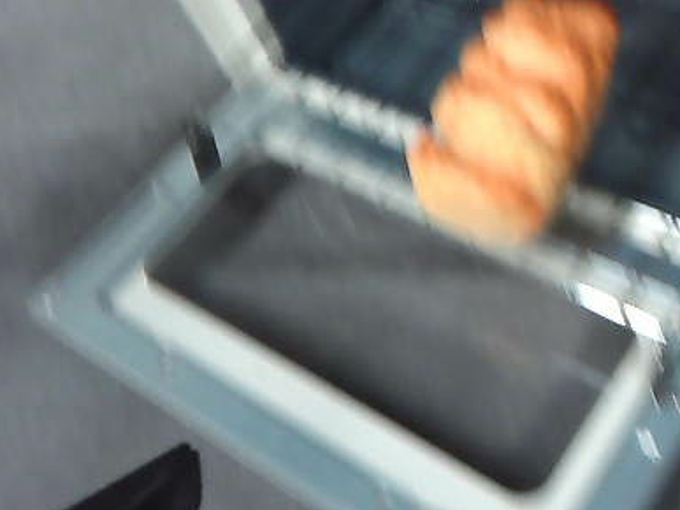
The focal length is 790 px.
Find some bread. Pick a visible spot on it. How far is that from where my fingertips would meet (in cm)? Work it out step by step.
Where the fingertips would meet: pixel (459, 467), depth ≈ 12.3 cm
Bread: pixel (513, 111), depth ≈ 28.4 cm
Forward = object depth - fingertip depth = 28.4 - 12.3 = 16.1 cm
Right of the fingertips ≈ 2.1 cm
Down from the fingertips ≈ -8.9 cm
Straight-line distance = √(forward² + right² + down²) = √(16.1² + 2.1² + (-8.9)²) = 18.5 cm
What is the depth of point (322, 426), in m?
0.333
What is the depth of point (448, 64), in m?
0.440
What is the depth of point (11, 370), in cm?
41.7
